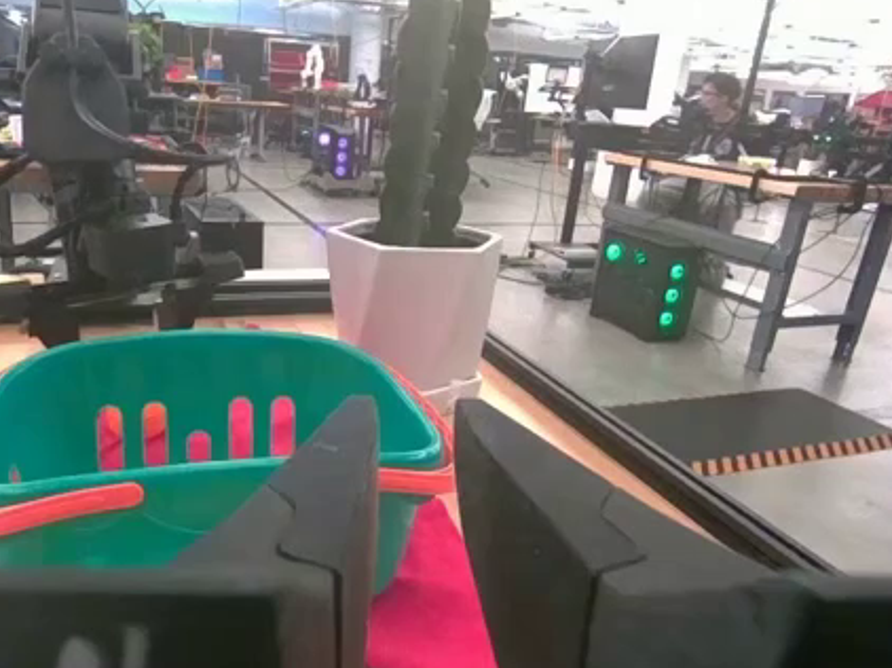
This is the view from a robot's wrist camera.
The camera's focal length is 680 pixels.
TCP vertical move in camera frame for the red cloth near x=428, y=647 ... Down
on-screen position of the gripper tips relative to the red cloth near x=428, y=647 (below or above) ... Above
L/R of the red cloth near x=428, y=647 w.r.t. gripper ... Right
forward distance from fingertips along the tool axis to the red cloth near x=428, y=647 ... 15.1 cm
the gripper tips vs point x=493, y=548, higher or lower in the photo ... Higher
